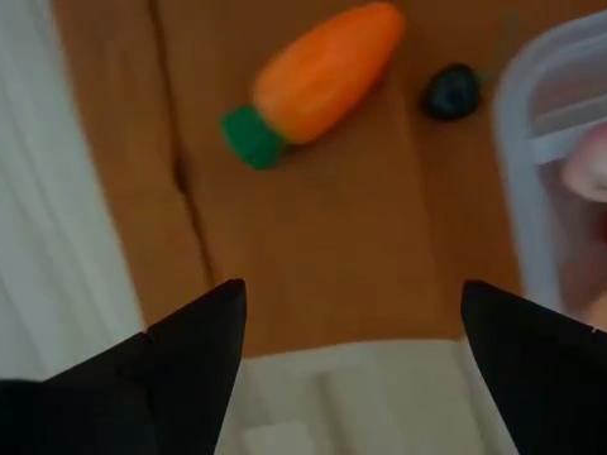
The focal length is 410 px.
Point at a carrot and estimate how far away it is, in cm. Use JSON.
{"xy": [316, 76], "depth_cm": 17.0}
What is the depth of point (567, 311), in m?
0.194
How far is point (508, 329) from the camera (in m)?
0.084
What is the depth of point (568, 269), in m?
0.190
